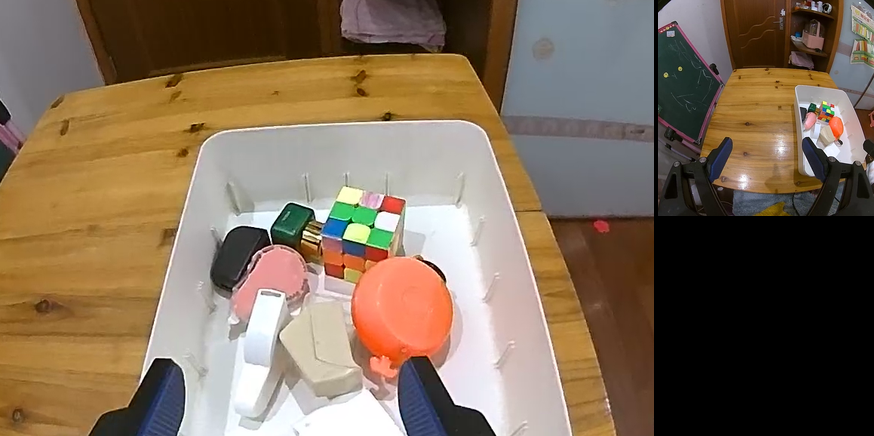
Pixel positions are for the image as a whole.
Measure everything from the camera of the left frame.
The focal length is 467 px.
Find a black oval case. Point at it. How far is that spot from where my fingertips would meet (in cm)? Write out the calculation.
Where the fingertips would meet: pixel (296, 375), depth ≈ 12.9 cm
Black oval case: pixel (239, 258), depth ≈ 38.6 cm
Ahead = object depth - fingertip depth = 38.6 - 12.9 = 25.7 cm
Right of the fingertips ≈ -4.5 cm
Down from the fingertips ≈ -2.7 cm
Total distance = √(ahead² + right² + down²) = √(25.7² + (-4.5)² + (-2.7)²) = 26.2 cm
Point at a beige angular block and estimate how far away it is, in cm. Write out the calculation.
Location: (324, 348)
Edges: (306, 302), (333, 399)
Apparent size = √((333 - 306)² + (399 - 302)²) = 101 px
Actual size ≈ 6.7 cm
Depth = focal length × actual size / apparent size = 467 × 6.7 / 101 = 31.0 cm
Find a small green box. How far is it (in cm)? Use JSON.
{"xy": [295, 224], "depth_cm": 38.3}
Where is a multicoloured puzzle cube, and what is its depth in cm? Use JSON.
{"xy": [364, 233], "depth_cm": 34.7}
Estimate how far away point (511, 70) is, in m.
0.891
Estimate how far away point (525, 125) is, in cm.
99.8
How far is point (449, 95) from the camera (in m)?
0.552
